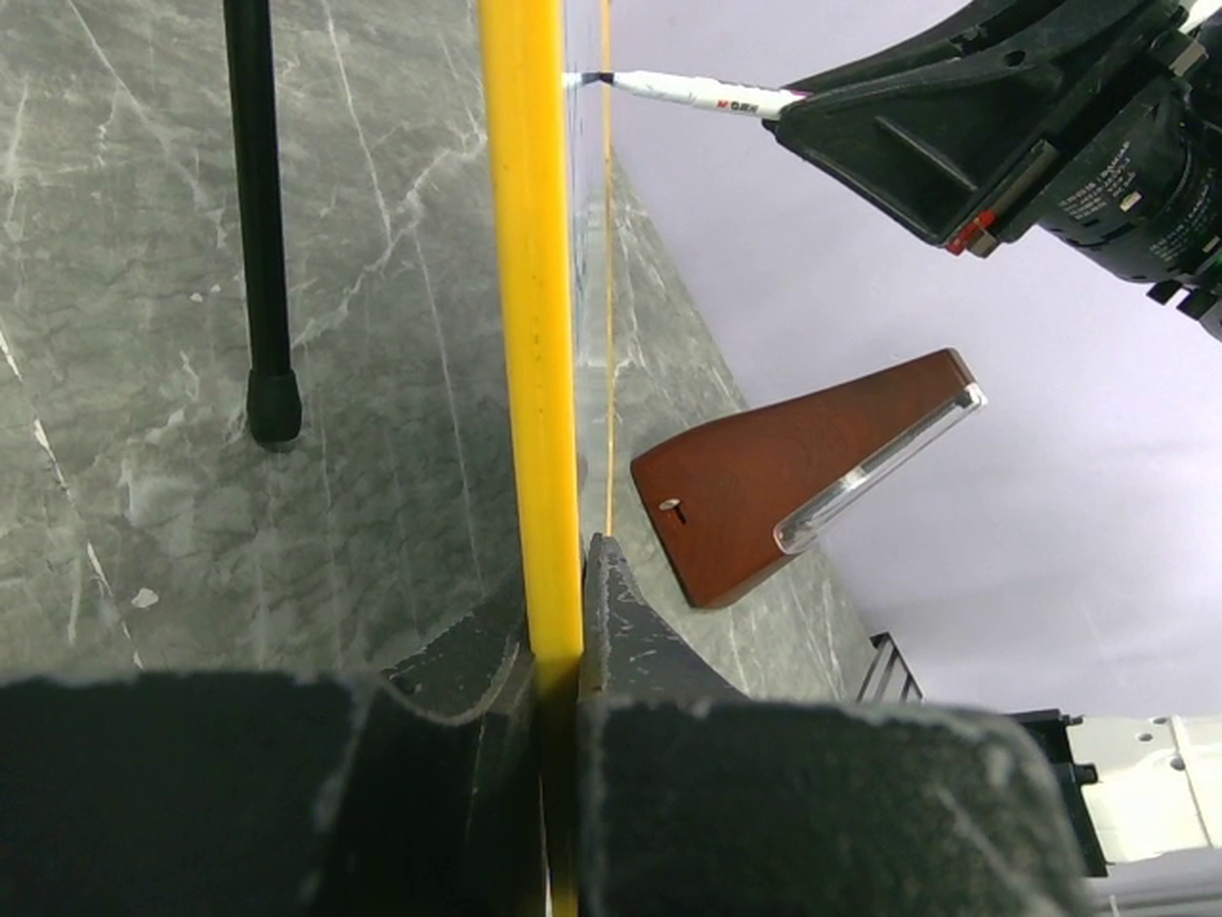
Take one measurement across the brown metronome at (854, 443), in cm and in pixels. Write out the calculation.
Actual span ≈ 20.0 cm
Opposite edges: (661, 540), (975, 383)
Apparent span = √((975 − 661)² + (540 − 383)²) = 351 px
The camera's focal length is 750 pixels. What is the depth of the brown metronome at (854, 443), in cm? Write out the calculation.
Distance = focal length × actual span / apparent span = 750 × 20.0 / 351 = 42.7 cm
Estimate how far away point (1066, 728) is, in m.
0.424
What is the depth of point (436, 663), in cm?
8.3
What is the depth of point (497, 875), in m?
0.068
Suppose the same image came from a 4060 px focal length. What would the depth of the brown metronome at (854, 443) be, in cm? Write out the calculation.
Distance = focal length × actual span / apparent span = 4060 × 20.0 / 351 = 231.3 cm
